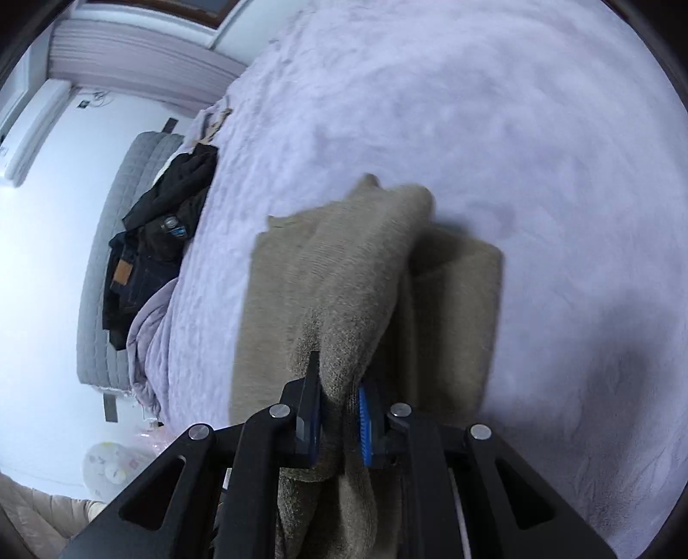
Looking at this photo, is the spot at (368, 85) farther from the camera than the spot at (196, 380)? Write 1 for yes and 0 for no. 0
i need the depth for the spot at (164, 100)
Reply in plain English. From the lens, the spot at (164, 100) is about 1.348 m away.
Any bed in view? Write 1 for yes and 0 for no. 1
